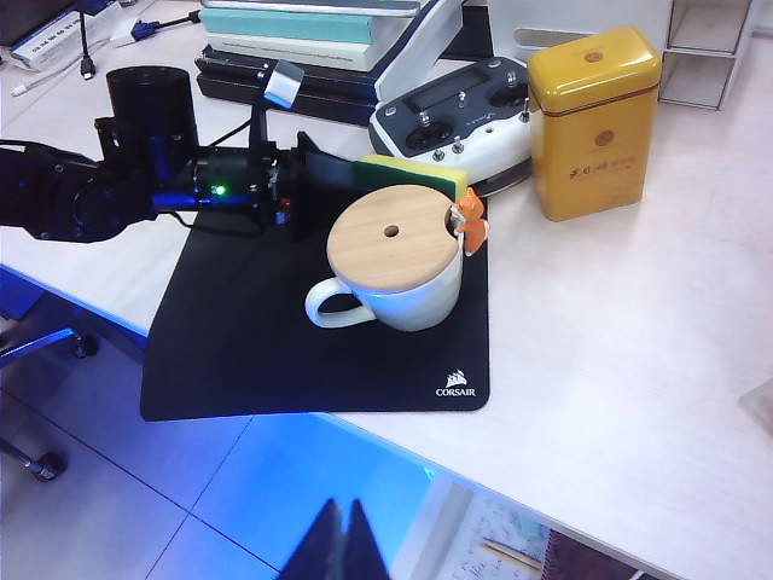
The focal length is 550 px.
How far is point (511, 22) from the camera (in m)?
0.561
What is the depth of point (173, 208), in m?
0.472
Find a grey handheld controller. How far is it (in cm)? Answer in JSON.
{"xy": [465, 120], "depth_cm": 51.0}
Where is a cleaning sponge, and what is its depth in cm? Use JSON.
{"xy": [411, 178], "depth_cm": 45.9}
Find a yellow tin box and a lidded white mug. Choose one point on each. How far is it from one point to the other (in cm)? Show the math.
Yellow tin box: at (594, 120), depth ≈ 40.5 cm
Lidded white mug: at (389, 272), depth ≈ 39.1 cm
Gap in the image plane ≈ 18.8 cm
Depth gap = 40.5 - 39.1 = 1.4 cm
Total distance = √(gap in the image plane² + depth gap²) = √(18.8² + 1.4²) = 18.9 cm
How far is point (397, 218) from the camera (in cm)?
41.9
